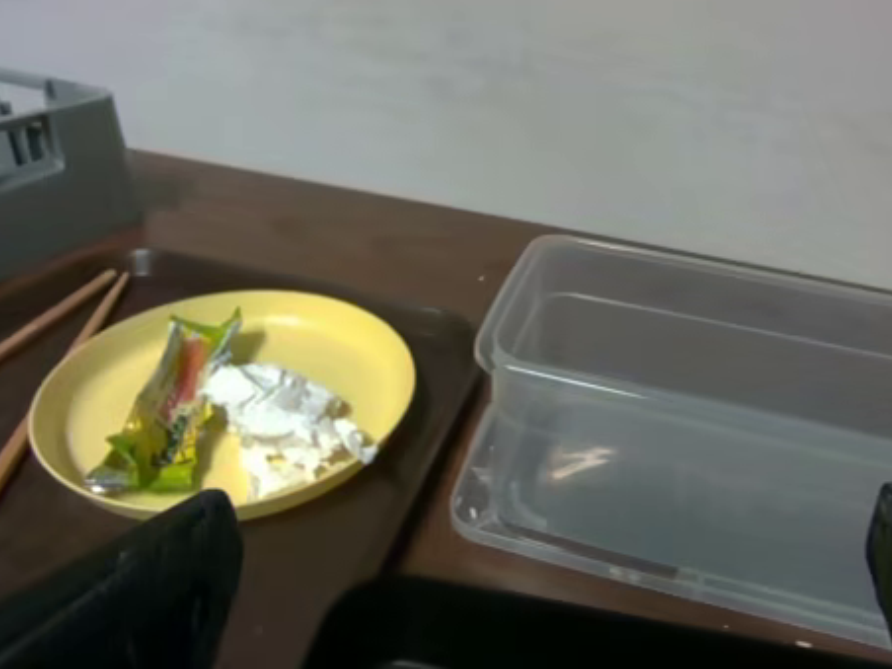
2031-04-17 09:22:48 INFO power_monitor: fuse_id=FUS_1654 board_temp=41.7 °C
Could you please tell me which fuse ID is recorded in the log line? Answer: FUS_1654
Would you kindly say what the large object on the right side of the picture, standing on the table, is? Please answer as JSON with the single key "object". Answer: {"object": "clear plastic container"}
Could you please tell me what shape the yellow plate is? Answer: Round
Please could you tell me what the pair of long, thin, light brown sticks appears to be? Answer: A pair of chopsticks
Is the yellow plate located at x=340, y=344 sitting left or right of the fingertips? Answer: Left
